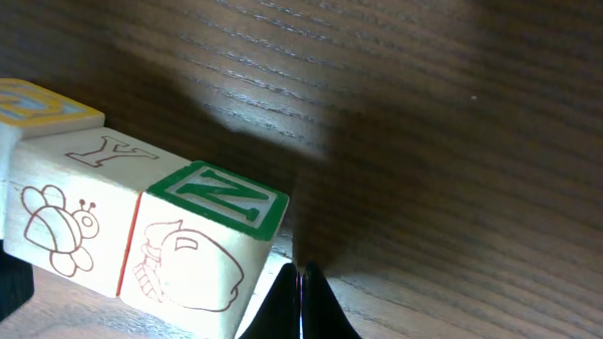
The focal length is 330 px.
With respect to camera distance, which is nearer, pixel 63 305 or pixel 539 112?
pixel 539 112

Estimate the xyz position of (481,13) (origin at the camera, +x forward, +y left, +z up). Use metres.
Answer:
(0.077, -0.043, 0.037)

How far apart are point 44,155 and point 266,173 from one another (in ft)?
0.17

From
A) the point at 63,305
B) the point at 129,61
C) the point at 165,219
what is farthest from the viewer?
the point at 63,305

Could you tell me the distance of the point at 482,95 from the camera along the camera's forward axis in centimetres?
8.2

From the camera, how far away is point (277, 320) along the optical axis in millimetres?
63

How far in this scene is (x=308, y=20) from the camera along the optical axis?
83mm

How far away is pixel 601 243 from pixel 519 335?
0.04 meters

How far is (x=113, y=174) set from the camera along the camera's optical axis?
7.2 cm

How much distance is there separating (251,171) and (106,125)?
4.7 centimetres

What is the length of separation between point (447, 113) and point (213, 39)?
0.07 metres

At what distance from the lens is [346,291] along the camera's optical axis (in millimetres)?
101

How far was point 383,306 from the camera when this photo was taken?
0.10m

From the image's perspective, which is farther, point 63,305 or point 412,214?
point 63,305

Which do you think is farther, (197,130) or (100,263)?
(197,130)

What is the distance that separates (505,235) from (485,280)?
1.5 cm

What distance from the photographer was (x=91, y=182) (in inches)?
2.71

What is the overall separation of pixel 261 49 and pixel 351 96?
0.03 metres

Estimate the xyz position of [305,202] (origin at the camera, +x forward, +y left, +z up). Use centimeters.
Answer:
(9.5, -0.1, -1.0)

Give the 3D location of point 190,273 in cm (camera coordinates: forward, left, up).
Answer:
(7.0, 2.4, -2.2)

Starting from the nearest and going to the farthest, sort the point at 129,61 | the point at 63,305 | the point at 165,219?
the point at 165,219 < the point at 129,61 < the point at 63,305

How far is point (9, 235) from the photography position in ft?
0.25

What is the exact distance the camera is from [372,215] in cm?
9.3
